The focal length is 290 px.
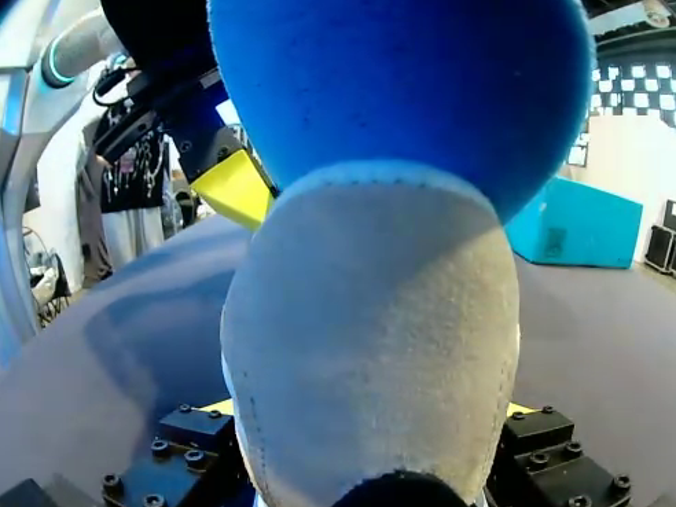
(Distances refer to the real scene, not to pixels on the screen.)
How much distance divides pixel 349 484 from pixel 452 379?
0.03 metres

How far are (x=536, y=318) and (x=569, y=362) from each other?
7.0 cm

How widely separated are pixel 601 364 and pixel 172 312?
384 millimetres

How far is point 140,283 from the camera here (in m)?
0.31

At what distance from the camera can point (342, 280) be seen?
47 mm

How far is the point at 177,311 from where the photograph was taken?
24.6 centimetres

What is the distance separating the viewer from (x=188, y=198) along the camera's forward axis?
3393 mm

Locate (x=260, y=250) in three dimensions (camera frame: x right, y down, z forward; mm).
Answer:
(-15, -1, 54)

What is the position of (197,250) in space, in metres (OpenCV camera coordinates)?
(-0.229, -0.010, 0.430)

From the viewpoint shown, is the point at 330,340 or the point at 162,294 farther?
the point at 162,294

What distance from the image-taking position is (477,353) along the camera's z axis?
4.7 centimetres

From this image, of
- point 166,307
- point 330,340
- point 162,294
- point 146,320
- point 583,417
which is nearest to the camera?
point 330,340

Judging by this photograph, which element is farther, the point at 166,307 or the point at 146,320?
the point at 166,307

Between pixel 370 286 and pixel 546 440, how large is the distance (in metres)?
0.07

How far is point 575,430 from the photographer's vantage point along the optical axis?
3.89 inches

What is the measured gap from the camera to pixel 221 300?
267 mm

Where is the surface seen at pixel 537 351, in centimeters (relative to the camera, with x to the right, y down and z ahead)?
(15.5, 7.3, 17.6)

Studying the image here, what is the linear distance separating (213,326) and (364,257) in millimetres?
214

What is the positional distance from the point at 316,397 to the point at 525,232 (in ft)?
1.51

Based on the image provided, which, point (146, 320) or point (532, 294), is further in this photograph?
point (532, 294)

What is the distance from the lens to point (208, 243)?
467 mm

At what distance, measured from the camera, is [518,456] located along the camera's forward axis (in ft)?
0.18

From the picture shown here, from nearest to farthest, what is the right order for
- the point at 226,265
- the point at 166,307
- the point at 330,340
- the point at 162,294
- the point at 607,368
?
the point at 330,340 < the point at 607,368 < the point at 166,307 < the point at 162,294 < the point at 226,265
